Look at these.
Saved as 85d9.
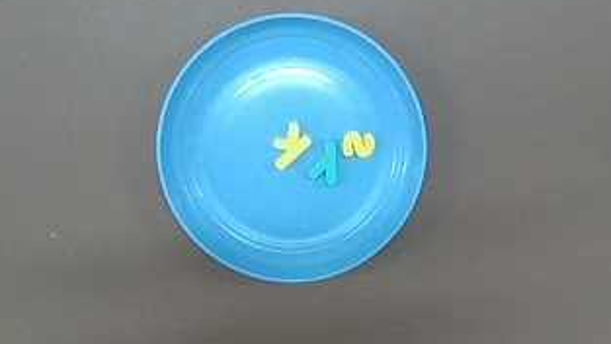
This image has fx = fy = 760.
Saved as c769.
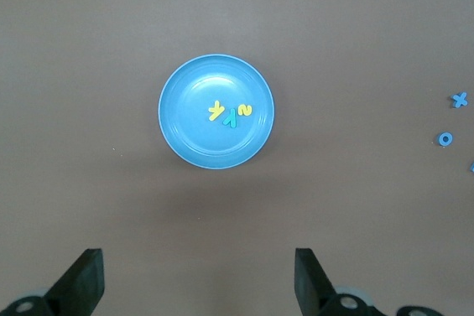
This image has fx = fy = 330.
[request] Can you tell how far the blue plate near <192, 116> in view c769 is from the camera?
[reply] 57.3 cm
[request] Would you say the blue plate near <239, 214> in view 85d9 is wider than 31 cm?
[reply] no
